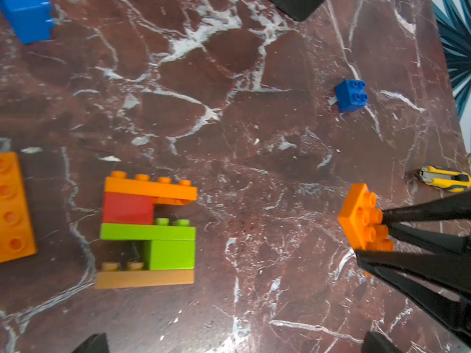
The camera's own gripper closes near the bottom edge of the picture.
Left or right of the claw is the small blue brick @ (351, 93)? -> Right.
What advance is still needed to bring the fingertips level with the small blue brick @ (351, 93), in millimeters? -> 271 millimeters.
